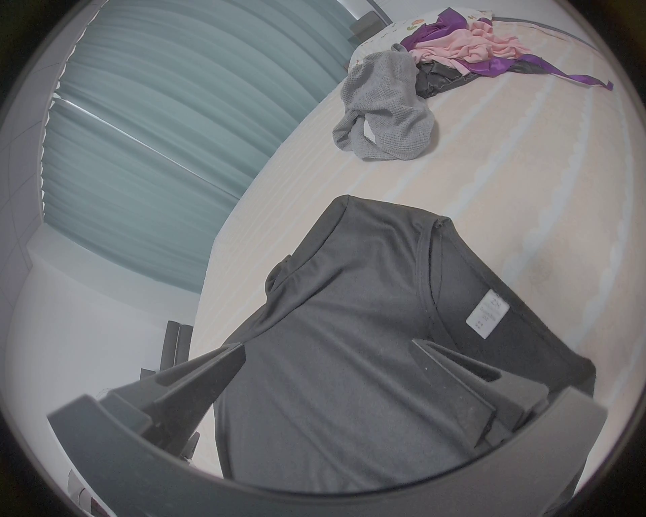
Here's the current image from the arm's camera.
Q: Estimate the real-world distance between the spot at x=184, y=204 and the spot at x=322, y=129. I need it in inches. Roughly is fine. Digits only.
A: 58
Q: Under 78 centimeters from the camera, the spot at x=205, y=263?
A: No
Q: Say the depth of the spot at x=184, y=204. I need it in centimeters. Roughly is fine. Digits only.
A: 128
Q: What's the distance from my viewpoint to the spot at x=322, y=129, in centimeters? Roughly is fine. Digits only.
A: 52
